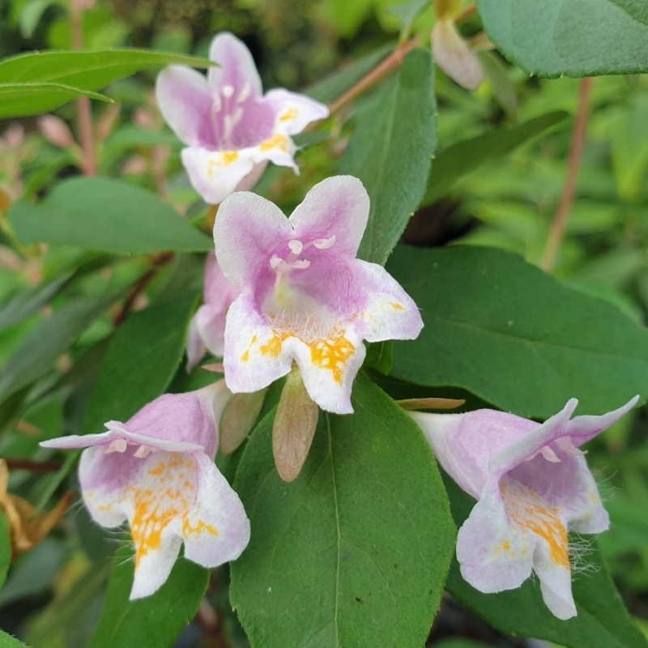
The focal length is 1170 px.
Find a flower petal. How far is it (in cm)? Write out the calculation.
Position in the image: (215, 519)
Edge pixels: (207, 457), (216, 566)
Apparent size = √((216 − 207)² + (566 − 457)²) = 109 px
Physical size ≈ 1.2 cm
Depth = focal length × physical size ÷ apparent size = 1170 × 1.2 ÷ 109 = 12.9 cm
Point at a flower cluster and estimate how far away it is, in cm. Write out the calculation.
Position in the image: (318, 345)
Edge pixels: (156, 90), (561, 616)
Apparent size = √((561 − 156)² + (616 − 90)²) = 664 px
Physical size ≈ 7.8 cm
Depth = focal length × physical size ÷ apparent size = 1170 × 7.8 ÷ 664 = 13.7 cm
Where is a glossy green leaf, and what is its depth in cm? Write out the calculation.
Position in the image: (394, 151)
Edge pixels: (374, 262), (415, 49)
Apparent size = √((415 − 374)² + (262 − 49)²) = 217 px
Physical size ≈ 2.9 cm
Depth = focal length × physical size ÷ apparent size = 1170 × 2.9 ÷ 217 = 15.6 cm
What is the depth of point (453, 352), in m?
0.159
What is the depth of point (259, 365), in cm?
12.7
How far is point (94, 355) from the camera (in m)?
0.198
